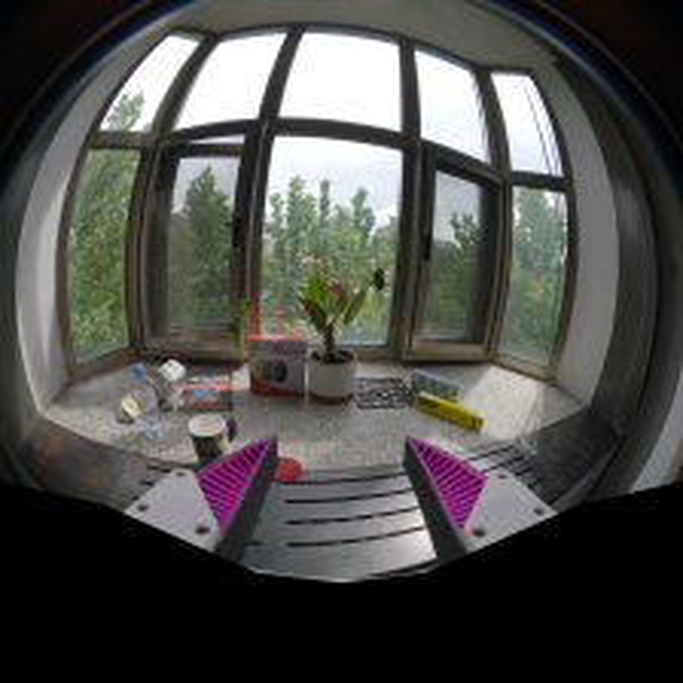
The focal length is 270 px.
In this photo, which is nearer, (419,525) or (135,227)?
(419,525)

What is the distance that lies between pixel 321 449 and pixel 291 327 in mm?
690

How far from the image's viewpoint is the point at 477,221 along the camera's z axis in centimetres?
119.4

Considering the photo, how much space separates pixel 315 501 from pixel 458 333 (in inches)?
46.83

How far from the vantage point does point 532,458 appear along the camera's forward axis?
1.969 feet

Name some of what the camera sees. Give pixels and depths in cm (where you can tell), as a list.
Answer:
- box (278, 367): 91.9 cm
- stone window ledge (367, 428)
- potted plant (330, 330): 91.0 cm

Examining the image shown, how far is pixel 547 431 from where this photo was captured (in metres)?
0.726

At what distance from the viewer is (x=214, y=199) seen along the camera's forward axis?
37.76 inches

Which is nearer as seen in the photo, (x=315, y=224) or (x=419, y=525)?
(x=419, y=525)

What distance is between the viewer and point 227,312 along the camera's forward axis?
3.703 feet

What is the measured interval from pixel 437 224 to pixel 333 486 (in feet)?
3.947

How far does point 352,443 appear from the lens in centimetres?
71.1

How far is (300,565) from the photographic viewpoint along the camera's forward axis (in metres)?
0.335

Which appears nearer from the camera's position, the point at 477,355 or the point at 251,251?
the point at 251,251

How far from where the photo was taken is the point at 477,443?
2.312ft

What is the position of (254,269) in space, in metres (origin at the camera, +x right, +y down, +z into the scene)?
(-0.385, -0.311, 1.106)

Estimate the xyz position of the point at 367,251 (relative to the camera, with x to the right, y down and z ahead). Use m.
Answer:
(0.119, -0.416, 1.198)

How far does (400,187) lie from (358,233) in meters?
0.324
